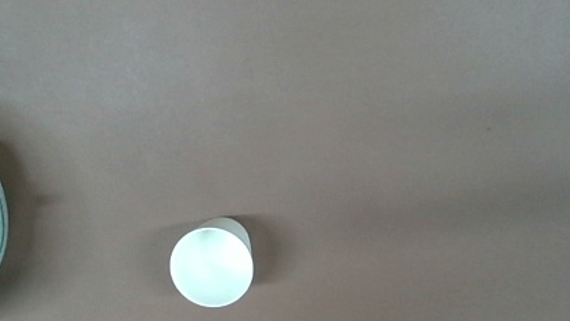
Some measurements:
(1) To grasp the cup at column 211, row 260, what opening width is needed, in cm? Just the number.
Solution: 7.7
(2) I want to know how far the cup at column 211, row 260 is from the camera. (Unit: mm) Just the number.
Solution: 488
